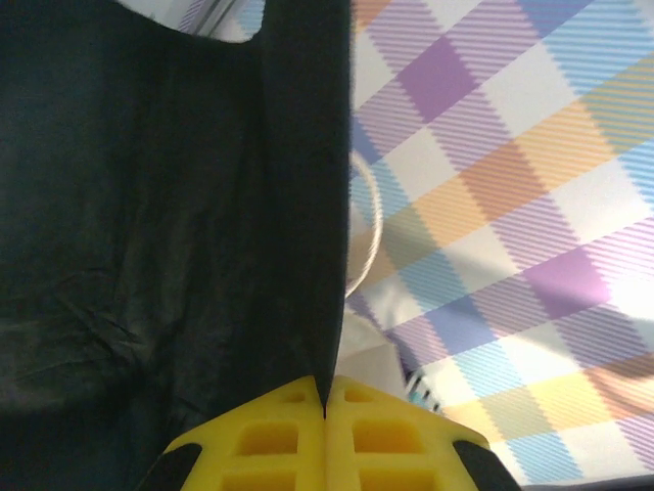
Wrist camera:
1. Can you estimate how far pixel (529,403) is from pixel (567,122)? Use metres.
About 0.443 m, straight-line.
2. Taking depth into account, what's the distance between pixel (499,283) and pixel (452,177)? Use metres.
Roughly 0.181 m.
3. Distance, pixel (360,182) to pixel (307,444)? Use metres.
~0.637 m
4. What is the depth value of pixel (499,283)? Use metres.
That's 0.624 m.
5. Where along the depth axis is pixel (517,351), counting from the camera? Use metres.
It's about 0.640 m away.
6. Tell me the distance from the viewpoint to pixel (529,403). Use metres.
0.655 m from the camera.
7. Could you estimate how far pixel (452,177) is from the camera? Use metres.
Somewhere near 0.612 m.
